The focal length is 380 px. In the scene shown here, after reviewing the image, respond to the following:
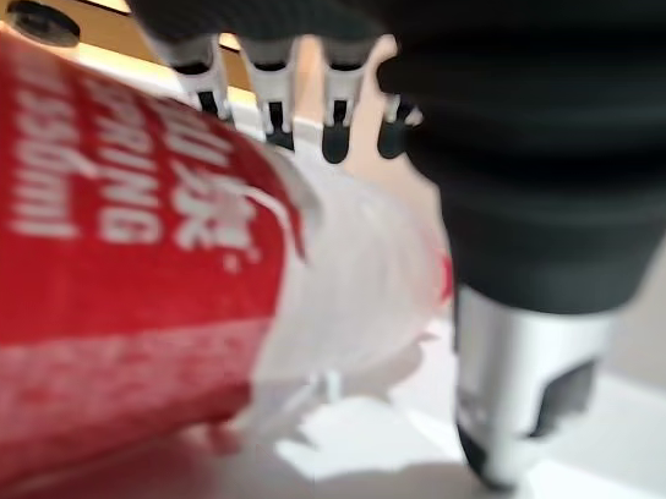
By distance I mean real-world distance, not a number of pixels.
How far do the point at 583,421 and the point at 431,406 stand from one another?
54mm

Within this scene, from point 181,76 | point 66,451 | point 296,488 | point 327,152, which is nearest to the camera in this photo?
point 66,451

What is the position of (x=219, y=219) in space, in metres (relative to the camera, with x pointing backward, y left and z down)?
(-0.055, 0.016, -0.004)

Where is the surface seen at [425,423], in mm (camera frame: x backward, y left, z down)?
(-96, -24, 45)

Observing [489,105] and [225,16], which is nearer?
[489,105]

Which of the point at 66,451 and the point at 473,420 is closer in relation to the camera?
the point at 66,451

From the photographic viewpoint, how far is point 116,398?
46 mm

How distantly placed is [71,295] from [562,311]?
0.066m

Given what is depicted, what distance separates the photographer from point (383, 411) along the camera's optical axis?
0.311ft

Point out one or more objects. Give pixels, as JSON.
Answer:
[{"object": "water bottle", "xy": [94, 261]}]

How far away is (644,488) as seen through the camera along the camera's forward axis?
10.2cm

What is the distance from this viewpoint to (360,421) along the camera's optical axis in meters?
0.089

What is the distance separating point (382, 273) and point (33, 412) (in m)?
0.069

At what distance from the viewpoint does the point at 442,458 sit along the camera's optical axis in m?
0.088

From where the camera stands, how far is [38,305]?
38mm

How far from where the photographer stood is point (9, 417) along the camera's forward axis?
0.039 m

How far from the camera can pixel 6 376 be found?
37 millimetres

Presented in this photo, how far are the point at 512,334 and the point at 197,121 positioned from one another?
6.1 cm
